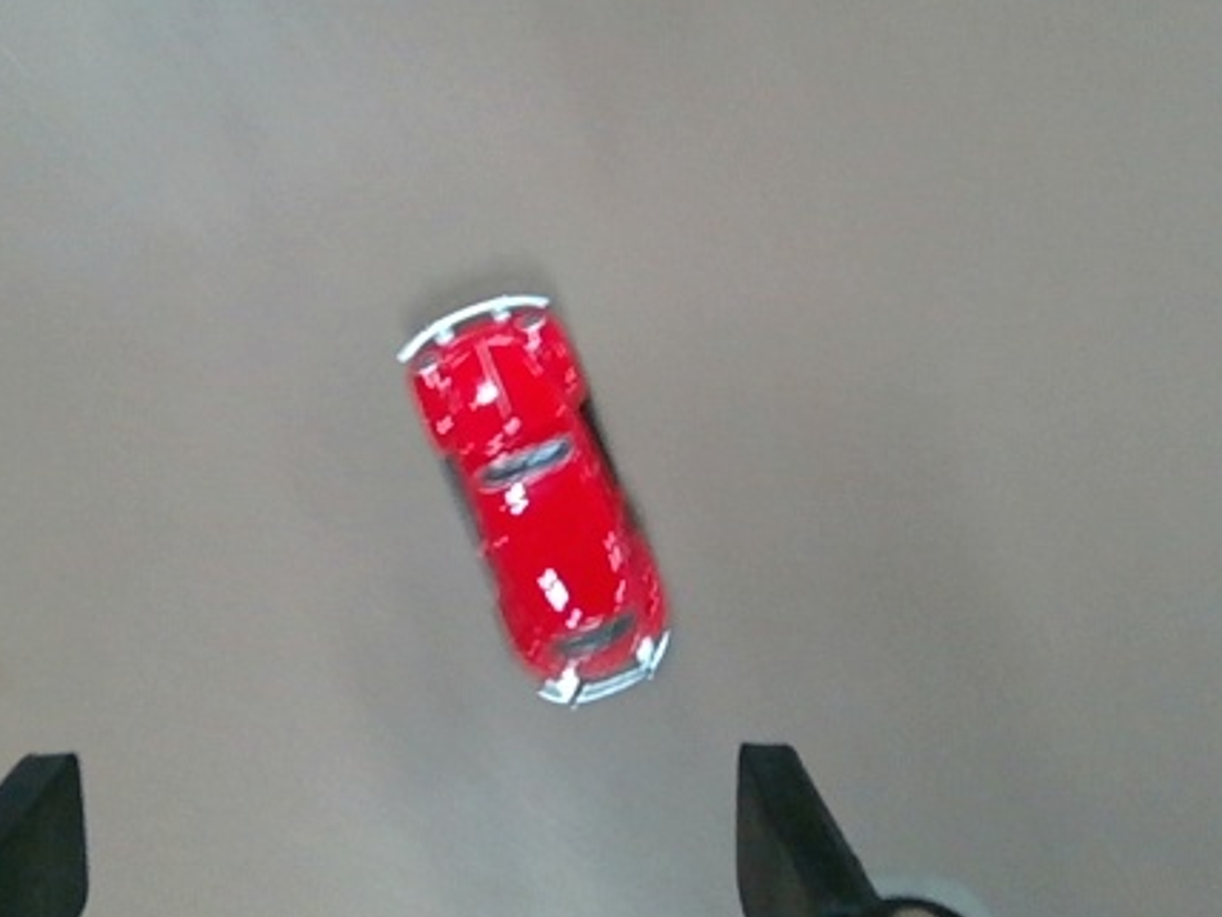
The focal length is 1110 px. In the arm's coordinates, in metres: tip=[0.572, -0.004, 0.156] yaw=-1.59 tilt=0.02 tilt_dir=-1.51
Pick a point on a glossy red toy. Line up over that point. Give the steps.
Glossy red toy: at (498, 381)
Spot straight below the gripper: (441, 518)
Gap right in the picture ~ 0.017 m
Gap up in the picture ~ 0.041 m
Picture right, in the arm's axes = (cos(yaw), sin(yaw)) = (cos(-1.59), sin(-1.59)) = (-0.019, -1.000)
Picture up, in the arm's axes = (-sin(yaw), cos(yaw)) = (1.000, -0.019)
Move = gap right * picture right + gap up * picture up = 0.017 * (-0.019, -1.000) + 0.041 * (1.000, -0.019) = (0.041, -0.018) m
New position = tip + move = (0.572, -0.004) + (0.041, -0.018) = (0.613, -0.022) m
Distance to move = sqrt(0.041**2 + (-0.018)**2) = 0.045 m
Already lined up (within 0.02 m)? 0.045 >= 0.02, so no
